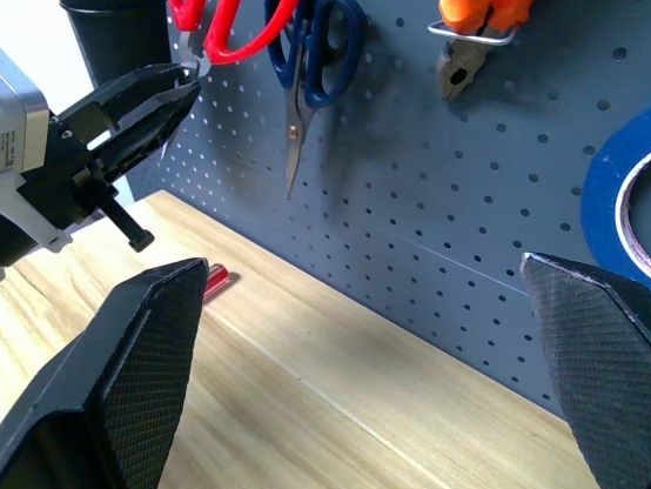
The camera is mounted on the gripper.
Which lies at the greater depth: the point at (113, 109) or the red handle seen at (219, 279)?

red handle seen at (219, 279)

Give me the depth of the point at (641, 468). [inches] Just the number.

2.6

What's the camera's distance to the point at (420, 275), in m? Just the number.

0.395

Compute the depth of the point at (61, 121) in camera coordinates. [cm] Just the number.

22.0

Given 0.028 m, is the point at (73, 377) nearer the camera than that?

no

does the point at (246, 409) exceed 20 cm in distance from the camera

yes

